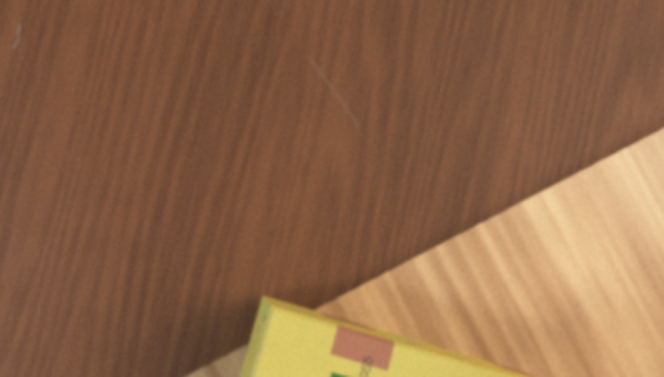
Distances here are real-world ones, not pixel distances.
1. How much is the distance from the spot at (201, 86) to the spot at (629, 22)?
13.3 centimeters
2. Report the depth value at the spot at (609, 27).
17.6 centimeters
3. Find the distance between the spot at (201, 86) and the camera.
14.4 centimeters
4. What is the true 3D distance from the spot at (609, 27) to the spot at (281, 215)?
11.7 centimeters
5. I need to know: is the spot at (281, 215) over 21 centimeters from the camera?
no
